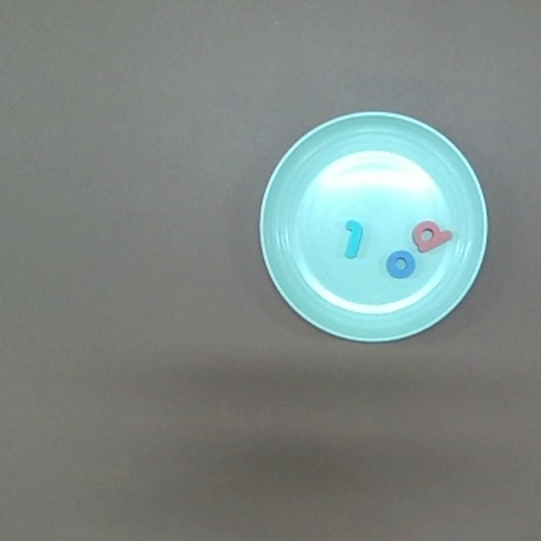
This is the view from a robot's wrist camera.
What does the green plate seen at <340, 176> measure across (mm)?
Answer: Approx. 199 mm.
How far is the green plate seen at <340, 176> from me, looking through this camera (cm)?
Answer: Approx. 55.2 cm.
